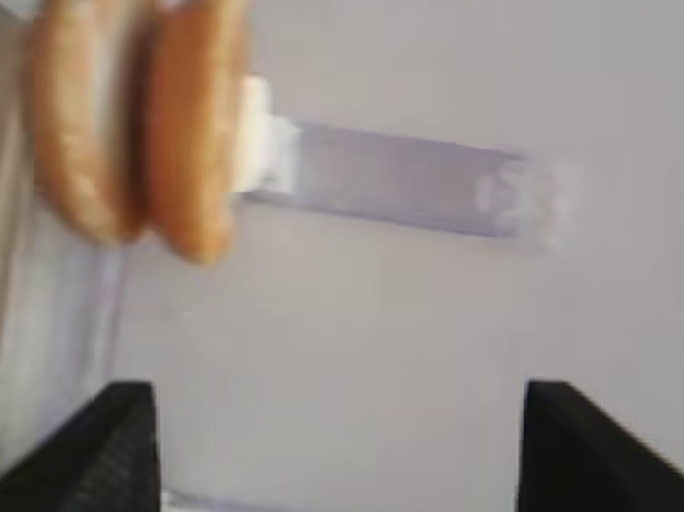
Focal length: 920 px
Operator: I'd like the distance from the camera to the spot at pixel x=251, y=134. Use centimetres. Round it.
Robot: About 31 centimetres.
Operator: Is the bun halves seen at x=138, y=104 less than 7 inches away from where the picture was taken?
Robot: No
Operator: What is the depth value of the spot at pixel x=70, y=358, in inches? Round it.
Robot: Its depth is about 14 inches.
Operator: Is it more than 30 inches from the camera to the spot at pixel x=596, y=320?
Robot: No
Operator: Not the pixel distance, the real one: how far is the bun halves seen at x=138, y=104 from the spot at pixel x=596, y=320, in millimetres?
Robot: That's roughly 183 millimetres.
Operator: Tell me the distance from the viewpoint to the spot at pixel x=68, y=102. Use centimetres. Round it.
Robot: 26 centimetres, roughly.
